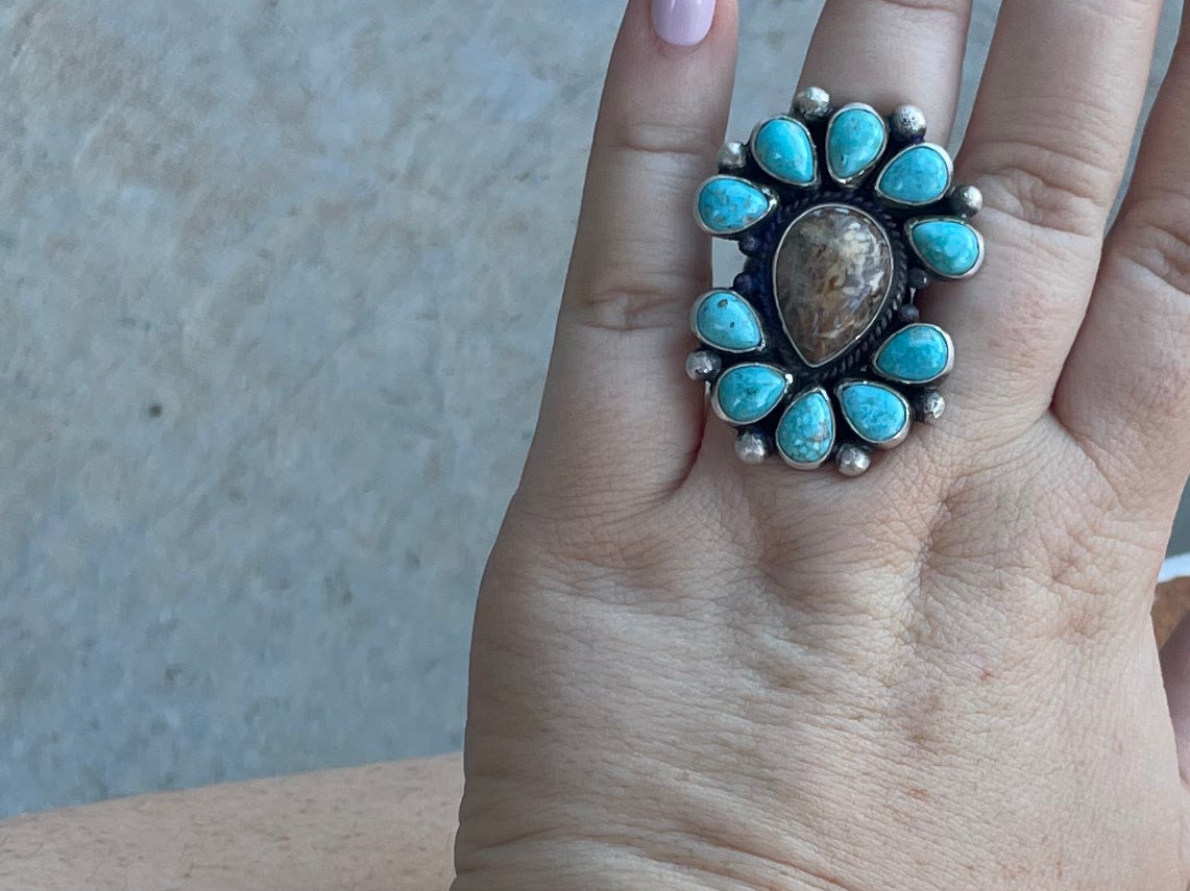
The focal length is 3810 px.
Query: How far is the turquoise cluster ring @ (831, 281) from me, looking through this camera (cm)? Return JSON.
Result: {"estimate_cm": 46.6}
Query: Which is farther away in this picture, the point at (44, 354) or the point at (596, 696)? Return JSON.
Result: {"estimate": "point at (44, 354)"}
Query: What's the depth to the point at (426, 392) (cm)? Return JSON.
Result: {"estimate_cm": 73.9}
